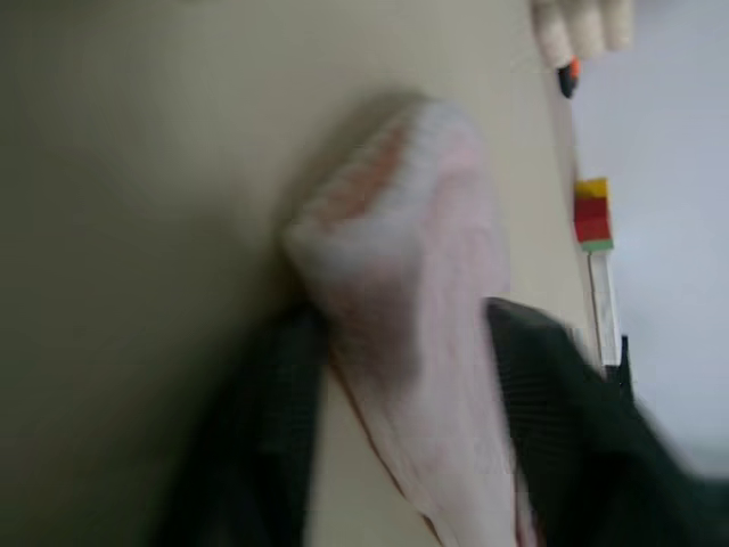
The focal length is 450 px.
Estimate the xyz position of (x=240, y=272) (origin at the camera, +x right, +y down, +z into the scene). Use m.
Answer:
(-0.021, 0.000, 0.078)

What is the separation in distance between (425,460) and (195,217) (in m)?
0.087

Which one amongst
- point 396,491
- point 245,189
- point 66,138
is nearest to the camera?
point 66,138

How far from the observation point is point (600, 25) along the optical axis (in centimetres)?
41.1

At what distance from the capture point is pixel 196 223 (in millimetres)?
73

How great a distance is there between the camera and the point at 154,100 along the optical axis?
6.9 cm

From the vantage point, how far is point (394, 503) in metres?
0.104

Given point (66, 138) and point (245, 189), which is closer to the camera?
point (66, 138)

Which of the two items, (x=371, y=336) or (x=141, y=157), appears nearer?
(x=141, y=157)

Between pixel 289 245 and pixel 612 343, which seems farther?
pixel 612 343

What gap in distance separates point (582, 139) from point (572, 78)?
0.412 feet

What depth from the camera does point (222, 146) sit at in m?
0.078

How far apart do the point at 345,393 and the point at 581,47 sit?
479 millimetres

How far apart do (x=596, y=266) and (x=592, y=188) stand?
0.522ft

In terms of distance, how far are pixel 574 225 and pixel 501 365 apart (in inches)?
20.83

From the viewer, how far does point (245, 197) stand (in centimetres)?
8.1

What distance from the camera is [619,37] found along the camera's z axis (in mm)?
424

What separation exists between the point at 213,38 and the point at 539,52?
0.406m

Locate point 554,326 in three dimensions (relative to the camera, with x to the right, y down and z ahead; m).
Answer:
(0.035, 0.009, 0.081)

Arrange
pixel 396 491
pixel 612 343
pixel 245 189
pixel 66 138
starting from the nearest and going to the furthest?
pixel 66 138 → pixel 245 189 → pixel 396 491 → pixel 612 343

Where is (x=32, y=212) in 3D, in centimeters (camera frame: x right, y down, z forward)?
(-4.1, -0.8, 5.5)

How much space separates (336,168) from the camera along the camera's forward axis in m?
0.095

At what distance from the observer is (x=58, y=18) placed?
0.191 feet
